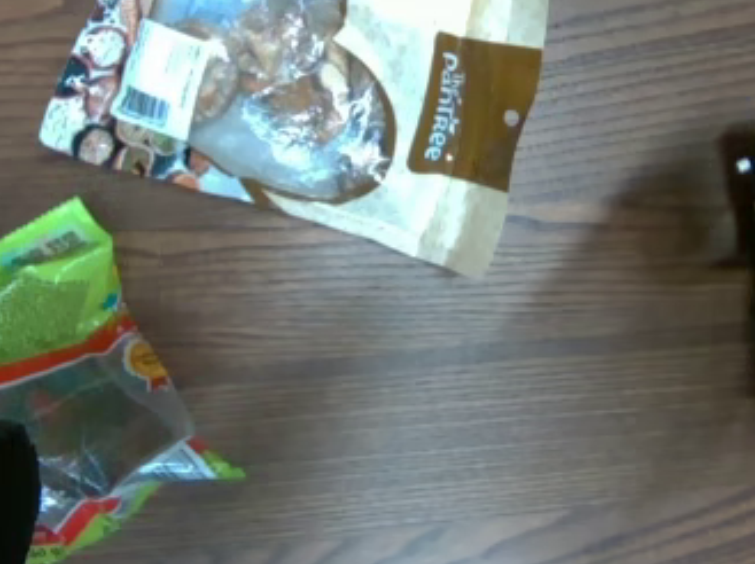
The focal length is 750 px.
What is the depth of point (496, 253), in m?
0.395
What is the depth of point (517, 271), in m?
0.396
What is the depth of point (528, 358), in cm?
39.4
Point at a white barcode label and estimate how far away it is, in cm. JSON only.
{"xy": [173, 53], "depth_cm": 33.9}
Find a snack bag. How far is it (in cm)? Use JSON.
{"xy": [315, 97], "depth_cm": 35.5}
